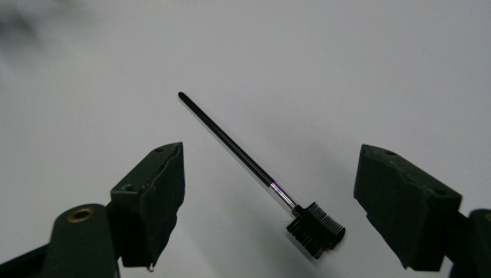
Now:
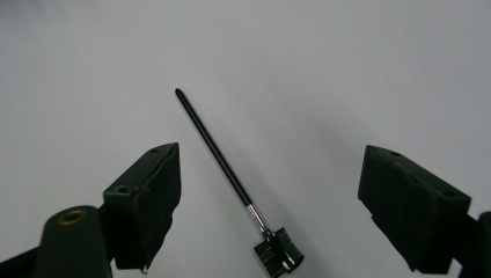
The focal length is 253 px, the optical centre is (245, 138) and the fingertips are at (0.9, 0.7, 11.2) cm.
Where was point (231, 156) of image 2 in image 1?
[244, 144]
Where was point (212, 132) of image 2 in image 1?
[221, 125]
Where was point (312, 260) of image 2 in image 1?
[354, 231]
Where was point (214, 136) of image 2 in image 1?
[224, 128]
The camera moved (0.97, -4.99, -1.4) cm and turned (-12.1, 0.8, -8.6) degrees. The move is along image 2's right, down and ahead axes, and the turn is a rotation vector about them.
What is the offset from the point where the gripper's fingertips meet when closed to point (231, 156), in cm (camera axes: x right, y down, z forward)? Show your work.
Same point in image 1: (244, 144)
Lens distortion: small
Without the rotation = (244, 144) rotated by (12.1, -0.8, 8.6) degrees = (244, 90)
Parallax in y = 90 - 156 = -66 px
Pixels from centre = 90 - 138 = -48 px
Depth = (focal length × move down - pixels from centre × move ahead) / parallax = (253 × (-4.99) - (-48) × (-1.4)) / (-66) = (-1262.47 - 67.2) / (-66) = -1329.67 / (-66) = 20.1 cm
Right of the camera = (x - centre x) × depth / focal length = (231 - 245) × 20.1 / 253 = -1.1 cm
Down from the camera = (y - centre y) × depth / focal length = (156 - 138) × 20.1 / 253 = 1.4 cm
Offset = (right, down, depth) - fingertips = (-1.1, 1.4, 20.1) - (0.9, 0.7, 11.2) = (-2.0, 0.7, 8.9) cm
Between the fingers? no
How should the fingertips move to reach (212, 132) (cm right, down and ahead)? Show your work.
Same point in image 1: (221, 125)
Lens distortion: small
Without the rotation = (221, 125) rotated by (12.1, -0.8, 8.6) degrees = (223, 66)
Parallax in y = 66 - 132 = -66 px
Pixels from centre = 66 - 138 = -72 px
Depth = (focal length × move down - pixels from centre × move ahead) / parallax = (253 × (-4.99) - (-72) × (-1.4)) / (-66) = (-1262.47 - 100.8) / (-66) = -1363.27 / (-66) = 20.7 cm
Right of the camera = (x - centre x) × depth / focal length = (212 - 245) × 20.7 / 253 = -2.7 cm
Down from the camera = (y - centre y) × depth / focal length = (132 - 138) × 20.7 / 253 = -0.5 cm
Offset = (right, down, depth) - fingertips = (-2.7, -0.5, 20.7) - (0.9, 0.7, 11.2) = (-3.6, -1.2, 9.5) cm
Between the fingers? no
